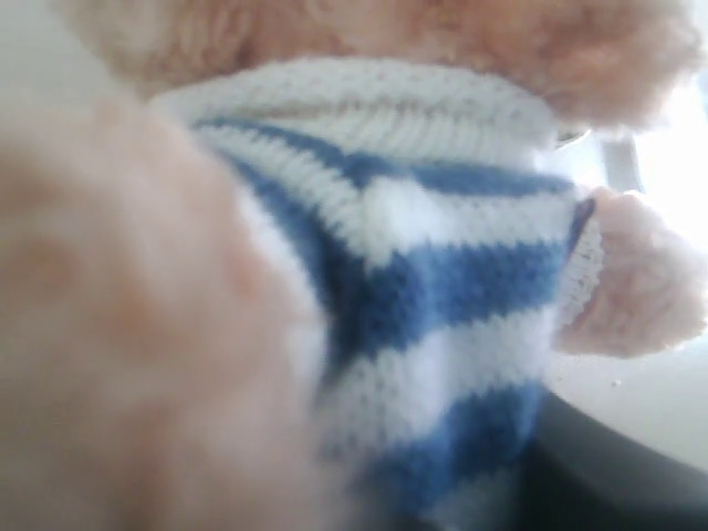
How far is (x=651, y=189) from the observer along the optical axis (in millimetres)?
440

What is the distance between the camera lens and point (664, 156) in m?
0.47

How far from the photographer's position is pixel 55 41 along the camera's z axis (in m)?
0.22

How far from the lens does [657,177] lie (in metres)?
0.45

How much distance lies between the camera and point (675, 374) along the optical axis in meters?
0.36

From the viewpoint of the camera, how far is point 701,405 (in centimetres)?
36.3

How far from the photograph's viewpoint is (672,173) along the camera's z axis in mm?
470
